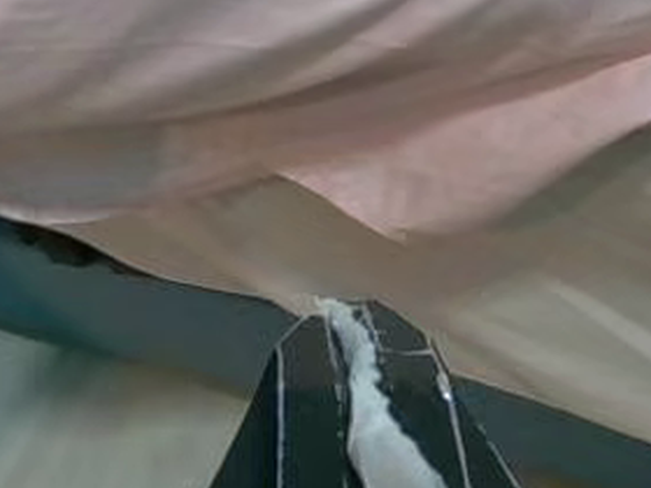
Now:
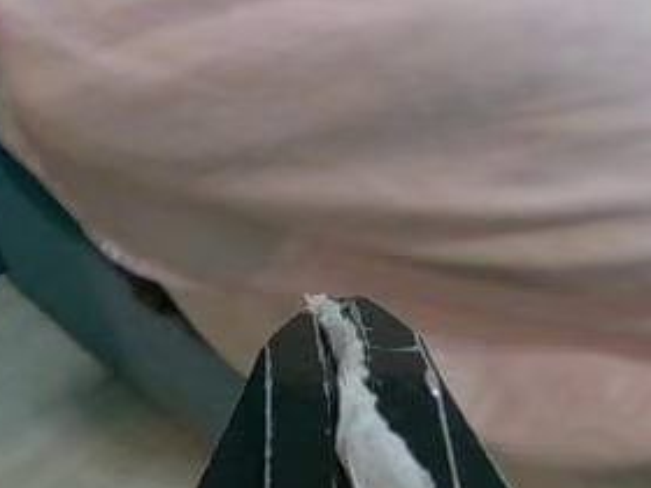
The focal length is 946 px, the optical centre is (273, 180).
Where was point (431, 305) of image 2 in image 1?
[321, 134]
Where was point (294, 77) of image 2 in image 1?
out of view
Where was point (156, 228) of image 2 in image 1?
[44, 172]
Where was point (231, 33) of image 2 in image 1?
out of view
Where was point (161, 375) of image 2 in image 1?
[109, 324]
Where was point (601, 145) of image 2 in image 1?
out of view
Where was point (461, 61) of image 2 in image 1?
out of view
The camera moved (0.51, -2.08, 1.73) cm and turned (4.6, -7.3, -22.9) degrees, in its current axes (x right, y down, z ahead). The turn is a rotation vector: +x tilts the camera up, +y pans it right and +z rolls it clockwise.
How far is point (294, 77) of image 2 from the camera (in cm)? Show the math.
In image 1: out of view, so can't triangulate
Depth by eye ~ 34.2 cm
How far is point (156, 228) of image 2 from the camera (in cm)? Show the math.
In image 1: (44, 172)
Lens distortion: small
With the camera's turn undone = (44, 172) rotated by (-4.6, 7.3, 22.9) degrees = (171, 182)
Shift in y = 182 - 228 = -46 px
Pixels from centre = 182 - 180 = 2 px
Depth = (focal length * move down - pixels from centre * move ahead) / shift = (946 * (-2.08) - 2 * 1.73) / (-46) = (-1967.68 - 3.46) / (-46) = -1971.14 / (-46) = 42.9 cm
